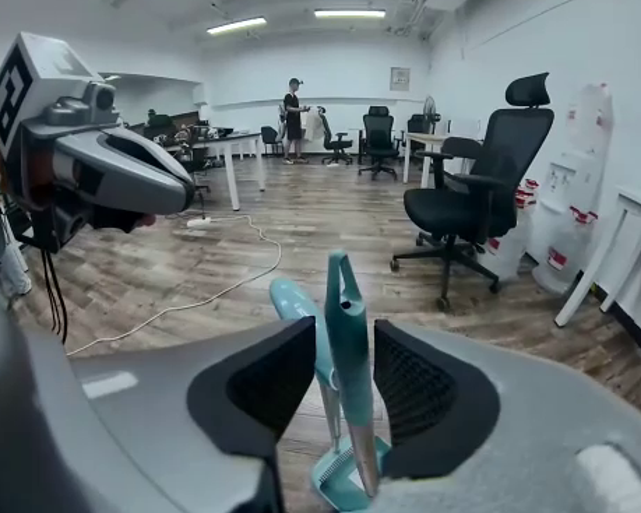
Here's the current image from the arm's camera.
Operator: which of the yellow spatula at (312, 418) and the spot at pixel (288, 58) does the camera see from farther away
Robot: not found
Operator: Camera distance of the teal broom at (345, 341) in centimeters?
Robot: 10 centimeters
